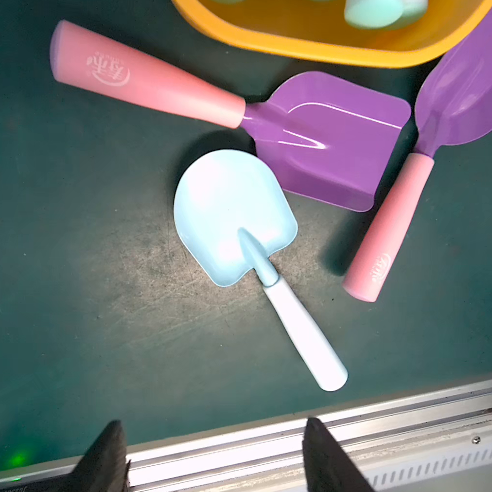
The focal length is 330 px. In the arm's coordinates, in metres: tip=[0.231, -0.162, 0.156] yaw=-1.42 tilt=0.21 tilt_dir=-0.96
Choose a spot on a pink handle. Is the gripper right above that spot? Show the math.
Pink handle: pixel (95, 63)
Going straight down, the gripper lands at: (178, 235)
Gap right in the picture: about -0.037 m
Gap up in the picture: about 0.095 m
Picture right, in the arm's axes = (cos(yaw), sin(yaw)) = (cos(-1.42), sin(-1.42)) = (0.150, -0.989)
Picture up, in the arm's axes = (-sin(yaw), cos(yaw)) = (0.989, 0.150)
Move = gap right * picture right + gap up * picture up = -0.037 * (0.150, -0.989) + 0.095 * (0.989, 0.150) = (0.088, 0.051) m
Target = tip + move = (0.231, -0.162) + (0.088, 0.051) = (0.319, -0.111) m
Length of the move = sqrt(0.088^2 + 0.051^2) = 0.102 m
Lined up (within 0.02 m)? 0.102 >= 0.02, so no
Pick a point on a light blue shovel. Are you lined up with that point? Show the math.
Light blue shovel: pixel (235, 219)
Going straight down, the gripper lands at: (178, 235)
Gap right in the picture: about 0.039 m
Gap up in the picture: about 0.006 m
Picture right, in the arm's axes = (cos(yaw), sin(yaw)) = (cos(-1.42), sin(-1.42)) = (0.150, -0.989)
Picture up, in the arm's axes = (-sin(yaw), cos(yaw)) = (0.989, 0.150)
Move = gap right * picture right + gap up * picture up = 0.039 * (0.150, -0.989) + 0.006 * (0.989, 0.150) = (0.012, -0.038) m
Target = tip + move = (0.231, -0.162) + (0.012, -0.038) = (0.243, -0.200) m
Length of the move = sqrt(0.012^2 + (-0.038)^2) = 0.040 m
Lined up (within 0.02 m)? 0.040 >= 0.02, so no
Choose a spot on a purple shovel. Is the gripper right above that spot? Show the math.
Purple shovel: pixel (484, 75)
Going straight down, the gripper lands at: (178, 235)
Gap right in the picture: about 0.209 m
Gap up in the picture: about 0.092 m
Picture right, in the arm's axes = (cos(yaw), sin(yaw)) = (cos(-1.42), sin(-1.42)) = (0.150, -0.989)
Picture up, in the arm's axes = (-sin(yaw), cos(yaw)) = (0.989, 0.150)
Move = gap right * picture right + gap up * picture up = 0.209 * (0.150, -0.989) + 0.092 * (0.989, 0.150) = (0.122, -0.193) m
Target = tip + move = (0.231, -0.162) + (0.122, -0.193) = (0.353, -0.355) m
Length of the move = sqrt(0.122^2 + (-0.193)^2) = 0.228 m
Lined up (within 0.02 m)? 0.228 >= 0.02, so no
